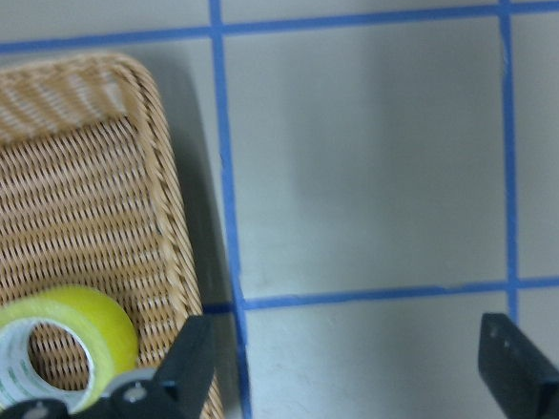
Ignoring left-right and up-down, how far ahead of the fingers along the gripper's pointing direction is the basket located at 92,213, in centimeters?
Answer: 20.8 cm
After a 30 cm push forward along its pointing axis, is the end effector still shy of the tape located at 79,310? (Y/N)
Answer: N
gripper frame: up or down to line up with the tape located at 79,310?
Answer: down
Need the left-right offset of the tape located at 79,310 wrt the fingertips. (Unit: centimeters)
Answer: 18.9 cm to the left
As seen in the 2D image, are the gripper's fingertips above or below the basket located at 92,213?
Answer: below
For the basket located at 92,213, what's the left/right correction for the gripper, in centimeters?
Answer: 19.8 cm to the left
